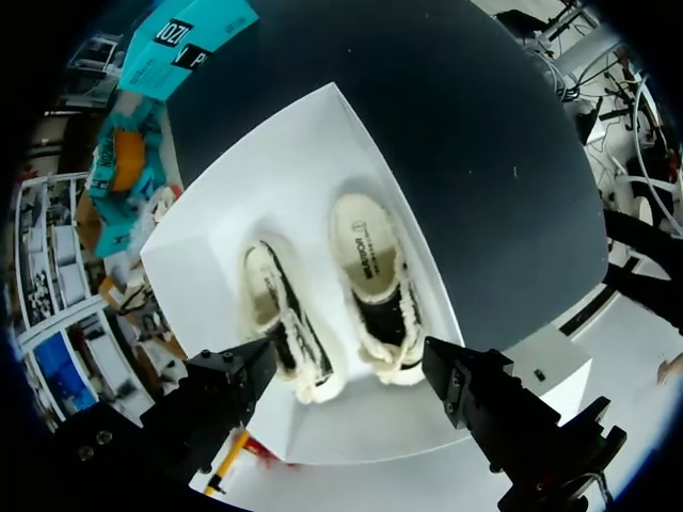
Let me check the distance from the point at x=175, y=386 to the point at x=478, y=315.
[A] 3157 millimeters [B] 1043 millimeters [C] 1509 millimeters [D] 2182 millimeters
Answer: D
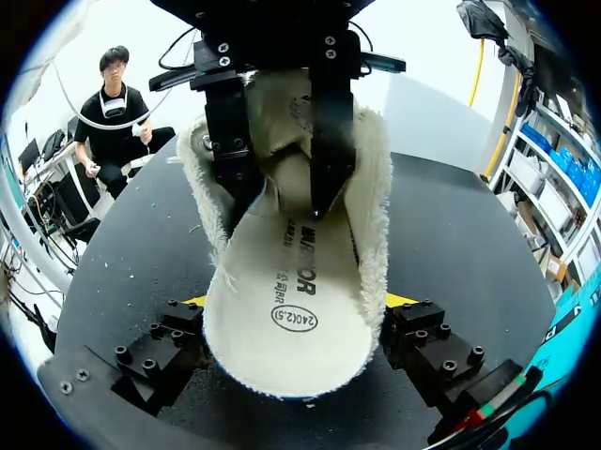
Let me check the distance from the point at x=259, y=203 to the point at x=302, y=245.
[A] 56 millimeters [B] 36 millimeters
Answer: B
